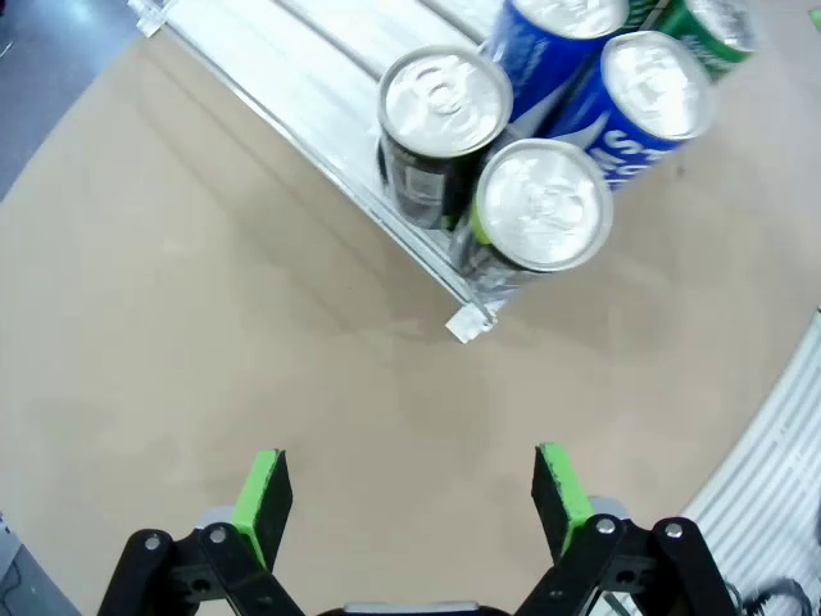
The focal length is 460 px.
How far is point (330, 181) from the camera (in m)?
0.294
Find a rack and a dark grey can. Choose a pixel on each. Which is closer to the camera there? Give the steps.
Rack: at (326, 50), depth: about 29.1 cm
Dark grey can: at (445, 99), depth: about 16.9 cm
Compare the depths: 16.9 < 29.1
Closer: dark grey can
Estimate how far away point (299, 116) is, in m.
0.290
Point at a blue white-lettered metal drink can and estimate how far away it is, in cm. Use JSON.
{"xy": [645, 102], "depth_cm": 15.2}
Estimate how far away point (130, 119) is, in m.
0.295
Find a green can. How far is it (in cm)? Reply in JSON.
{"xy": [716, 31], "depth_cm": 15.3}
